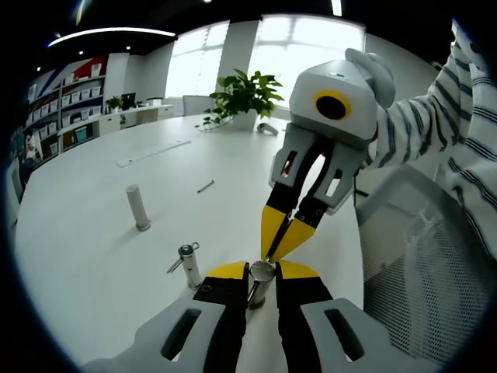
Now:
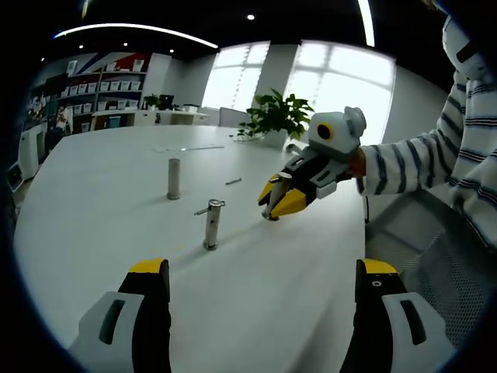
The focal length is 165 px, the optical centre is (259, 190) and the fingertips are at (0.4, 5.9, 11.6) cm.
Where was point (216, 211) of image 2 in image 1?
[190, 260]
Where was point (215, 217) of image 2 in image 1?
[191, 265]
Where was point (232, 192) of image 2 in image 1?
[206, 201]
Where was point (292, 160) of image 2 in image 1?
[280, 159]
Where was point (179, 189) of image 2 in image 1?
[146, 216]
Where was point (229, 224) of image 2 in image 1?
[210, 249]
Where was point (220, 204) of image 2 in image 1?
[193, 248]
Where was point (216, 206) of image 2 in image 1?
[188, 256]
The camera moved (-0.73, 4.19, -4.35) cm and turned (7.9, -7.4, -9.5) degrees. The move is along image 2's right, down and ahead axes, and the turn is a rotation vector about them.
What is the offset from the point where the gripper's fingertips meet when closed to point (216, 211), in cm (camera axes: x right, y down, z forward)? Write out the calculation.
Match in image 1: (190, 260)
Lens distortion: large, but it has little effect on this depth
Corrected for the turn = (190, 260) rotated by (-7.9, 7.4, 9.5) degrees = (198, 273)
Disparity in y = 273 - 211 = 62 px
Pixels from centre = 273 - 190 = 83 px
Depth = (focal length * move down - pixels from centre * move ahead) / disparity = (165 * 4.19 - 83 * (-4.35)) / 62 = (691.35 - (-361.05)) / 62 = 1052.4 / 62 = 17.0 cm
Right of the camera = (x - centre x) * depth / focal length = (216 - 259) * 17.0 / 165 = -4.4 cm
Down from the camera = (y - centre y) * depth / focal length = (211 - 190) * 17.0 / 165 = 2.2 cm
From the fingertips = (right, down, depth) - fingertips = (-4.4, 2.2, 17.0) - (0.4, 5.9, 11.6) = (-4.8, -3.7, 5.4) cm
Would closing now pinch that exact spot? no
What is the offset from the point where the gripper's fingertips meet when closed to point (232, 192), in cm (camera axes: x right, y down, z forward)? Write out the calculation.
Match in image 1: (206, 201)
Lens distortion: small
Corrected for the turn = (206, 201) rotated by (-7.9, 7.4, 9.5) degrees = (225, 216)
Disparity in y = 216 - 192 = 24 px
Pixels from centre = 216 - 190 = 26 px
Depth = (focal length * move down - pixels from centre * move ahead) / disparity = (165 * 4.19 - 26 * (-4.35)) / 24 = (691.35 - (-113.1)) / 24 = 804.45 / 24 = 33.5 cm
Right of the camera = (x - centre x) * depth / focal length = (232 - 259) * 33.5 / 165 = -5.5 cm
Down from the camera = (y - centre y) * depth / focal length = (192 - 190) * 33.5 / 165 = 0.4 cm
From the fingertips = (right, down, depth) - fingertips = (-5.5, 0.4, 33.5) - (0.4, 5.9, 11.6) = (-5.9, -5.5, 21.9) cm
Would closing now pinch that exact spot? no
